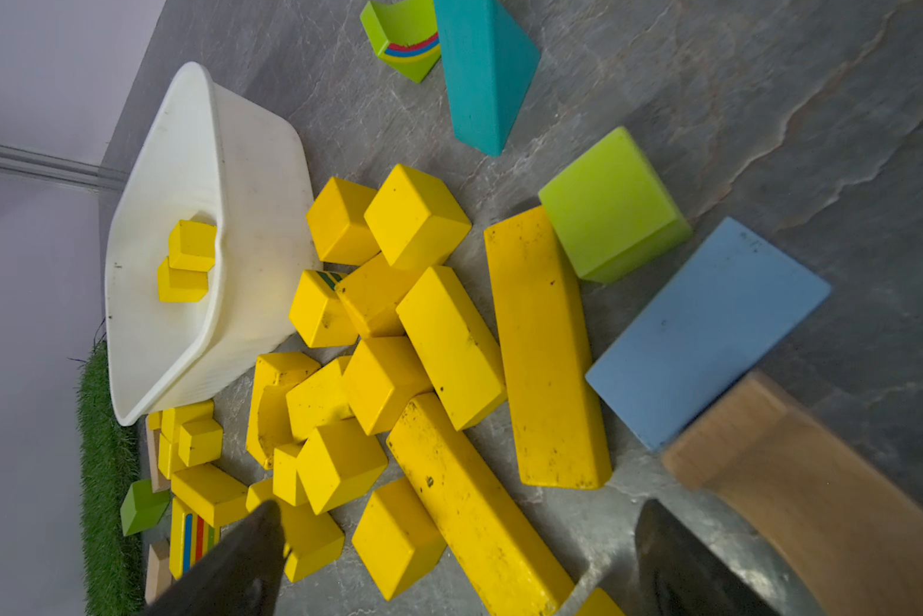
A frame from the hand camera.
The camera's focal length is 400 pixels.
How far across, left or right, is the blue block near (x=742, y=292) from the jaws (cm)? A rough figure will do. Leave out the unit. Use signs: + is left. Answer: -7
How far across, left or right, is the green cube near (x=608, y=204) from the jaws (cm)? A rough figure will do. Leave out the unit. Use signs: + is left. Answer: -4
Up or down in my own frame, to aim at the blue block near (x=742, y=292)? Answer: up
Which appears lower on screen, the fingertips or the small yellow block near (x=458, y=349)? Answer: the fingertips
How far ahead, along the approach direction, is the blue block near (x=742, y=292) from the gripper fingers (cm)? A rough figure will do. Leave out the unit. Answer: 3
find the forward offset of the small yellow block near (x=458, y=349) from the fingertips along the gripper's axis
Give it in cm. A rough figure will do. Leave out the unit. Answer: 8
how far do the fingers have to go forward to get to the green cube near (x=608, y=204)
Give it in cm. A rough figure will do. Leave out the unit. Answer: 5
